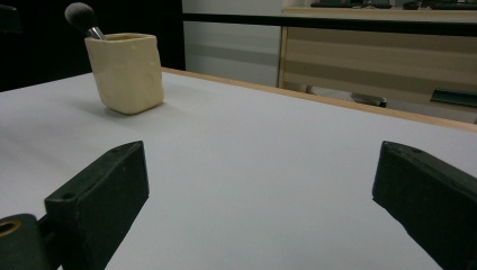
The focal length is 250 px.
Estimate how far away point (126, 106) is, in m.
0.366
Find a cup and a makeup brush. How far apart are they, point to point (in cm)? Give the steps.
Cup: pixel (125, 61), depth ≈ 33.8 cm
Makeup brush: pixel (78, 12), depth ≈ 33.1 cm
Gap in the image plane ≈ 8.9 cm
Depth gap = 33.8 − 33.1 = 0.7 cm
Total distance = √(gap in the image plane² + depth gap²) = √(8.9² + 0.7²) = 8.9 cm
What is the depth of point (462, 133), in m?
0.330
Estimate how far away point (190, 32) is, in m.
1.722
